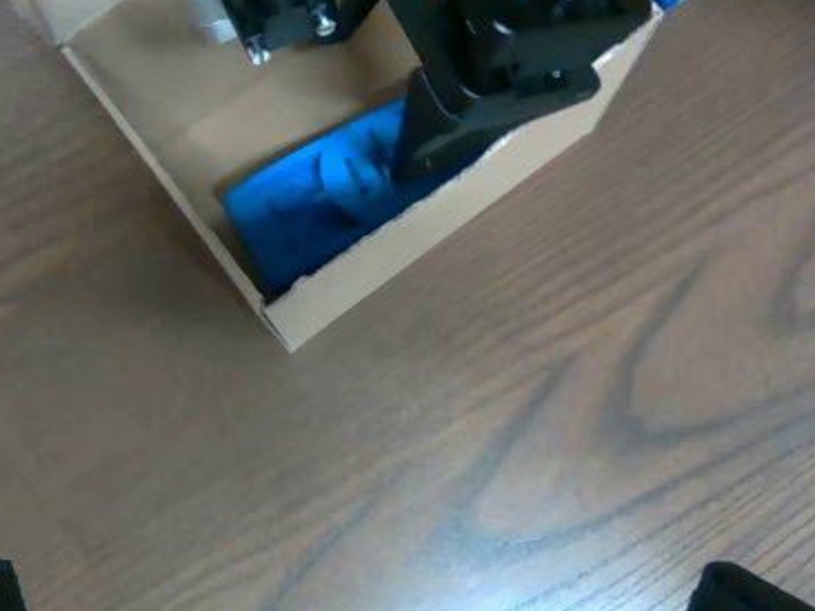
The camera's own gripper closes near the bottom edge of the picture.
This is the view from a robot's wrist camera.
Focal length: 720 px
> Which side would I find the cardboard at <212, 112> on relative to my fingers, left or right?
left
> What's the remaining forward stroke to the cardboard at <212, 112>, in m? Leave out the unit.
0.325
